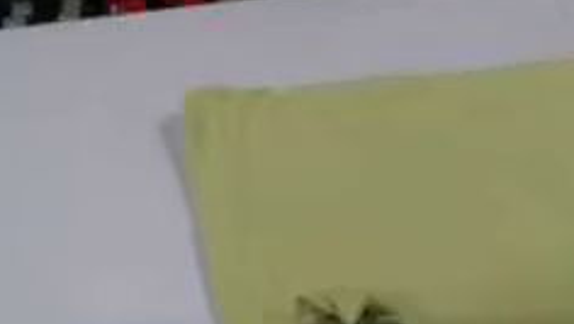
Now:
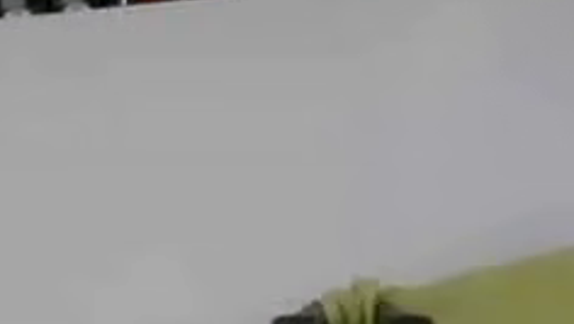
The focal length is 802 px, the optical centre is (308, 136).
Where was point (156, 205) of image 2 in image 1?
[60, 173]
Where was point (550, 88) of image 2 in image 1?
[413, 79]
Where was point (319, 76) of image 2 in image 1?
[219, 73]
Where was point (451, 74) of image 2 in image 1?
[331, 69]
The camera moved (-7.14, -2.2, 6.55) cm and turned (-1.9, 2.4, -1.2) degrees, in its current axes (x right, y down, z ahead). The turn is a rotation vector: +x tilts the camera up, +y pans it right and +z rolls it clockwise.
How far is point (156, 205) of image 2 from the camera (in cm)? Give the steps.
Same point in image 1: (60, 173)
Lens distortion: small
With the camera's turn undone = (60, 173) rotated by (1.9, -2.4, 1.2) degrees = (22, 141)
Parallax in x = 22 - 156 = -134 px
Pixels from centre = 22 - 308 = -286 px
Depth = (focal length × move right - pixels from centre × move ahead) / parallax = (802 × (-7.14) - (-286) × 6.55) / (-134) = (-5726.28 - (-1873.3)) / (-134) = -3852.98 / (-134) = 28.8 cm
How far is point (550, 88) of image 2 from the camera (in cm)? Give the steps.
Same point in image 1: (413, 79)
Lens distortion: small
With the camera's turn undone = (413, 79) rotated by (1.9, -2.4, 1.2) degrees = (381, 54)
Parallax in x = 381 - 550 = -169 px
Pixels from centre = 381 - 308 = 73 px
Depth = (focal length × move right - pixels from centre × move ahead) / parallax = (802 × (-7.14) - 73 × 6.55) / (-169) = (-5726.28 - 478.15) / (-169) = -6204.43 / (-169) = 36.7 cm
